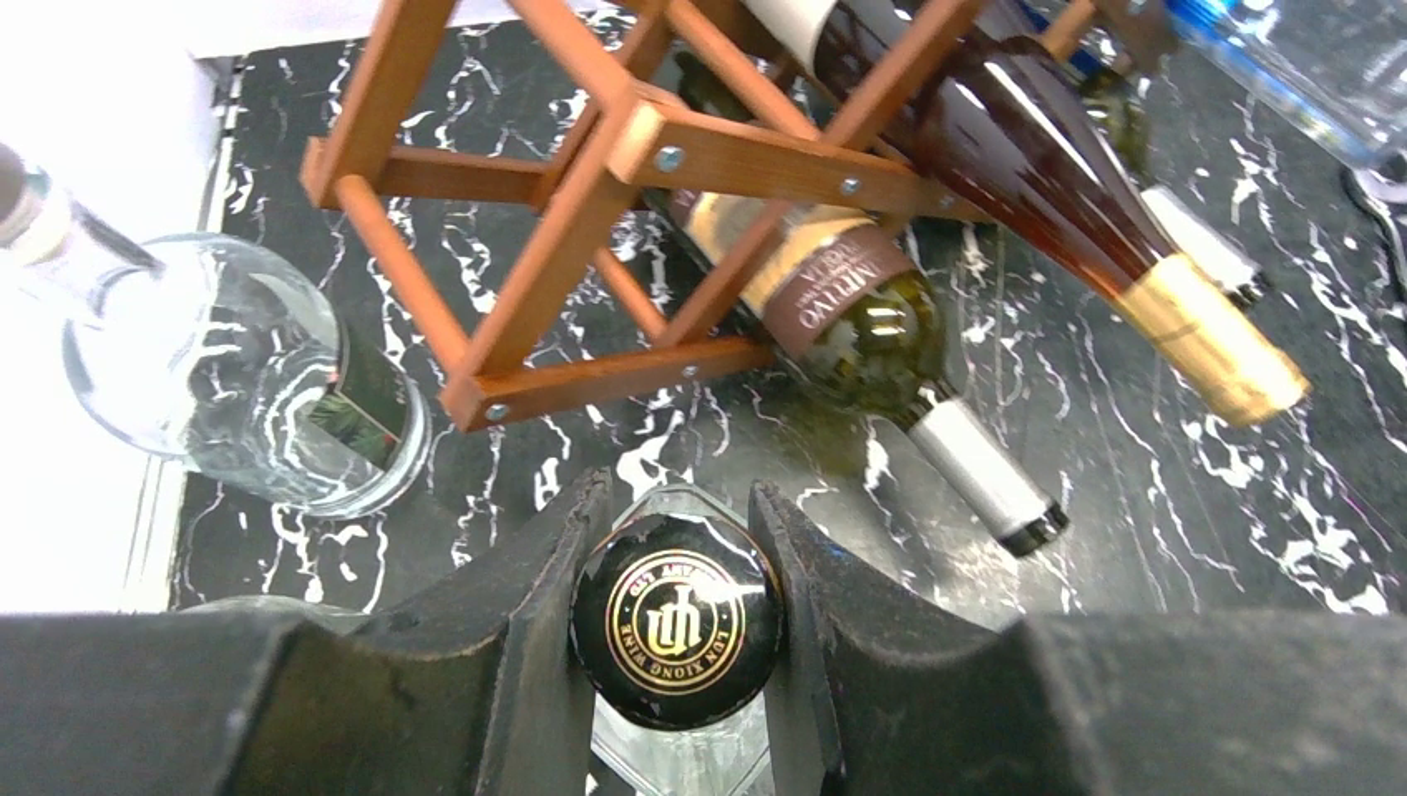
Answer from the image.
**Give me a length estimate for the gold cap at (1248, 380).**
6.3 cm

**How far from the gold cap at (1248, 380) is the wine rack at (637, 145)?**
22.3 cm

